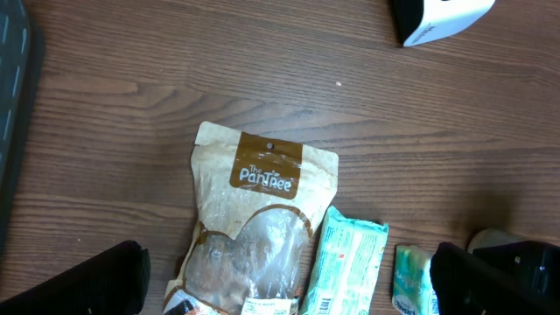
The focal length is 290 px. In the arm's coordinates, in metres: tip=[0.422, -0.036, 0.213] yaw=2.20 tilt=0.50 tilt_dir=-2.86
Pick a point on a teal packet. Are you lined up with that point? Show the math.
Teal packet: pixel (353, 241)
Where the gripper would land: (244, 194)
Gap right in the picture ≈ 0.116 m
Gap up in the picture ≈ -0.053 m
Picture right, in the arm's axes = (cos(yaw), sin(yaw)) = (cos(2.20), sin(2.20)) = (-0.589, 0.808)
Picture up, in the arm's axes = (-sin(yaw), cos(yaw)) = (-0.808, -0.589)
Move = gap right × picture right + gap up × picture up = 0.116 × (-0.589, 0.808) + (-0.053) × (-0.808, -0.589) = (-0.025, 0.125) m
Goal = tip + move = (0.422, -0.036) + (-0.025, 0.125) = (0.397, 0.089) m
Length of the move = √((-0.025)² + 0.125²) = 0.127 m
Lined up (within 0.02 m)? 0.127 ≥ 0.02, so no
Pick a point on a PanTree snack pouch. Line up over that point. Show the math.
PanTree snack pouch: pixel (267, 178)
Where the gripper would land: (244, 194)
Gap right in the picture ≈ 0.023 m
Gap up in the picture ≈ 0.014 m
Picture right, in the arm's axes = (cos(yaw), sin(yaw)) = (cos(2.20), sin(2.20)) = (-0.589, 0.808)
Picture up, in the arm's axes = (-sin(yaw), cos(yaw)) = (-0.808, -0.589)
Move = gap right × picture right + gap up × picture up = 0.023 × (-0.589, 0.808) + 0.014 × (-0.808, -0.589) = (-0.025, 0.010) m
Goal = tip + move = (0.422, -0.036) + (-0.025, 0.010) = (0.397, -0.026) m
Length of the move = √((-0.025)² + 0.010²) = 0.027 m
Lined up already (within 0.02 m)? 0.027 ≥ 0.02, so no
